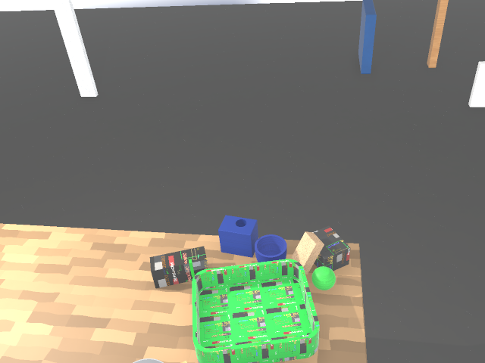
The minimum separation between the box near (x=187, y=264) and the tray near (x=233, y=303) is 2.8 centimeters.
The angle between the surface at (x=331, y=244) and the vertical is 90 degrees.
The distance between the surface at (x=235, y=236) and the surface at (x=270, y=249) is 8.6 centimeters.
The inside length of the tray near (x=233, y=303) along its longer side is 20.9 centimeters.
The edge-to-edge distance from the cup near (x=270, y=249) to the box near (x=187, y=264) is 10.3 centimeters.
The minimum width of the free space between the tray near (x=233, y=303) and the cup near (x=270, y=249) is 1.1 centimeters.
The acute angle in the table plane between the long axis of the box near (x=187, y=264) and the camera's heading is 81 degrees.
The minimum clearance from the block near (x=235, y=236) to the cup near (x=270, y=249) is 1.2 centimeters.
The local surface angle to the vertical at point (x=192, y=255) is 90 degrees.
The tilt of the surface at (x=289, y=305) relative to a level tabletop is 0 degrees.
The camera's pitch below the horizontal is 36 degrees.
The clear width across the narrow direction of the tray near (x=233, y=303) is 17.6 centimeters.
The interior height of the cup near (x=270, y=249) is 5.3 centimeters.
